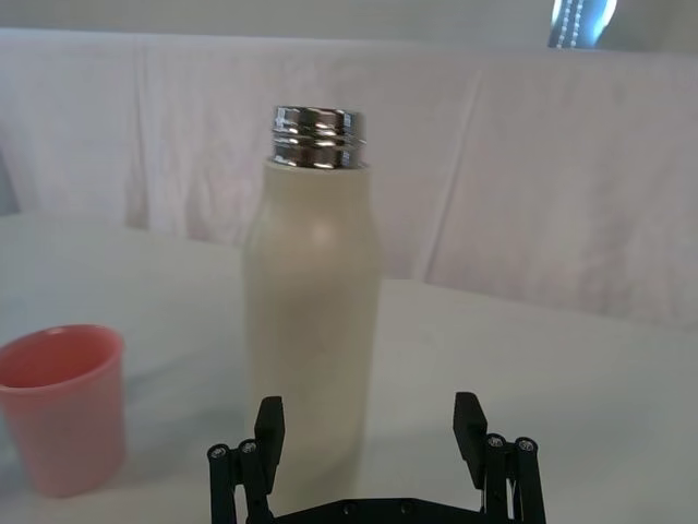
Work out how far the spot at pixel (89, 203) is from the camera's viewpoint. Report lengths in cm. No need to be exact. 83 cm or so.
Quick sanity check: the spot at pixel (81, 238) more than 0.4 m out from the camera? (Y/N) Y
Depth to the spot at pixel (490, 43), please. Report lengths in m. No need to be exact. The depth is 0.74 m.
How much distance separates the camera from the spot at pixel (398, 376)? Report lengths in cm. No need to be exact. The depth is 39 cm.
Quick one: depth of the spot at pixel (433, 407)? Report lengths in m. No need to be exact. 0.35 m from the camera.
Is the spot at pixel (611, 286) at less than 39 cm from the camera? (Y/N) N
